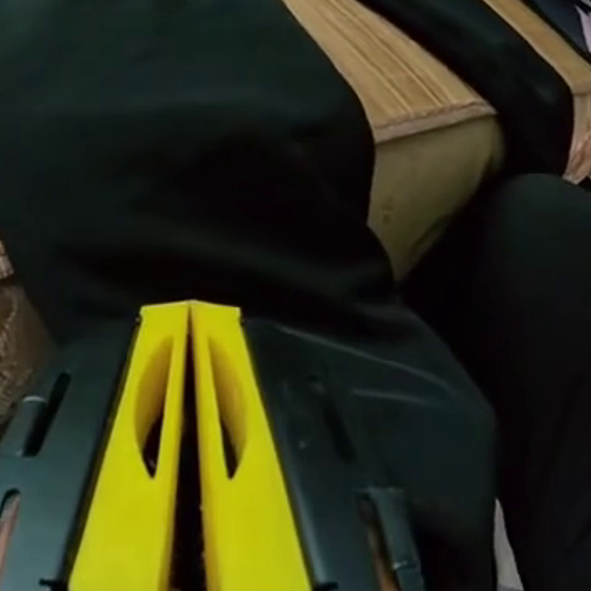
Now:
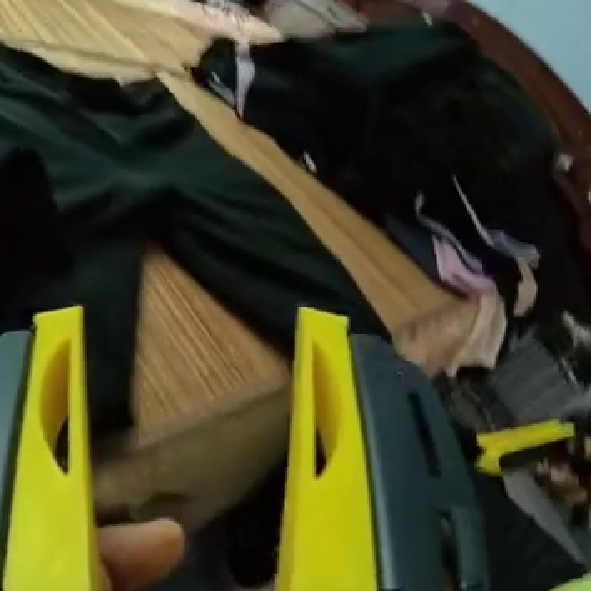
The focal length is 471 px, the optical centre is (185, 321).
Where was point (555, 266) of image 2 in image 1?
out of view
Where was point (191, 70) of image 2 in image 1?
out of view
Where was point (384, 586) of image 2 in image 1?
on the gripper
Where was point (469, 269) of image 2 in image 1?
out of view
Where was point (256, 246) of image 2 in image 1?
out of view
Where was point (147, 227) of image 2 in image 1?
out of view
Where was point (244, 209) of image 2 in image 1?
out of view
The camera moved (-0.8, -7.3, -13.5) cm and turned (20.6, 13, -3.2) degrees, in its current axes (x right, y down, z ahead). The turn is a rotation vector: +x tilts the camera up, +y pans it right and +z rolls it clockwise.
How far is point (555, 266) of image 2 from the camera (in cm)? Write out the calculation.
Match in image 1: out of view, so can't triangulate
Depth by eye ≈ 95.3 cm
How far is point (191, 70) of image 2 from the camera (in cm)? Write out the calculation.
Match in image 1: out of view, so can't triangulate
Depth by eye ≈ 104.8 cm
